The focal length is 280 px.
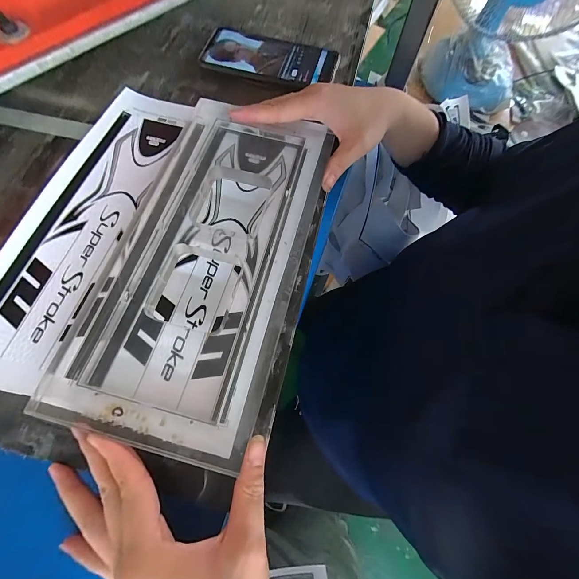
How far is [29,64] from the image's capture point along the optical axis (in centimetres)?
26.7

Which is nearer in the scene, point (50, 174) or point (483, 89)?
point (50, 174)

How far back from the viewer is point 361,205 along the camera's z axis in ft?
1.70

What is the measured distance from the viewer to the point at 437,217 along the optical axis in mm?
521

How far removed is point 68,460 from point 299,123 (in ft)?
1.15

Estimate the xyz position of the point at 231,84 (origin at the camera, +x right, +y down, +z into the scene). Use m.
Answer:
(-0.070, -0.249, 0.339)

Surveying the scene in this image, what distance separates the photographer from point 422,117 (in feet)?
1.03

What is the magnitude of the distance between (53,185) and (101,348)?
0.19m

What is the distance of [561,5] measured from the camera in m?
1.33

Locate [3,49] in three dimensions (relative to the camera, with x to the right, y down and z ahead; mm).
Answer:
(-273, -229, 267)

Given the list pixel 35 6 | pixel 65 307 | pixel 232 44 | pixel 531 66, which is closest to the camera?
pixel 65 307

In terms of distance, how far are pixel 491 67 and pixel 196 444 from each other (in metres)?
1.17

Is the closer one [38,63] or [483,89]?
[38,63]

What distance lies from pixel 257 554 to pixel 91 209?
30.8cm

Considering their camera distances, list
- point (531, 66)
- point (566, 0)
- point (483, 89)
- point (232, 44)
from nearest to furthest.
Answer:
point (232, 44)
point (483, 89)
point (531, 66)
point (566, 0)

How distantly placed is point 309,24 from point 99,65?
290mm

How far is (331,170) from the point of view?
0.28m

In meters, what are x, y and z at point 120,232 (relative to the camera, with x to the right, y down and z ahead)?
(-0.159, -0.053, 0.262)

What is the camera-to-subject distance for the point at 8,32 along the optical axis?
25.8 centimetres

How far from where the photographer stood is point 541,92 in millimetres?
903

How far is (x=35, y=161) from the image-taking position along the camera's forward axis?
289 mm

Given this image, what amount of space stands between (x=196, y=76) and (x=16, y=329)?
332 mm
